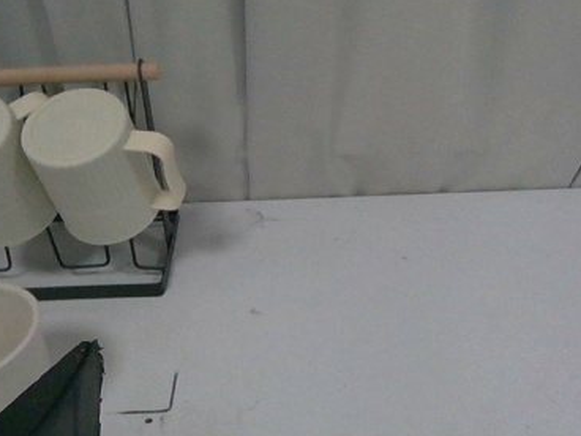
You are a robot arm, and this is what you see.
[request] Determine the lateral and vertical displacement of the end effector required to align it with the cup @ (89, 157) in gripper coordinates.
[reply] Left by 136 millimetres; down by 112 millimetres.
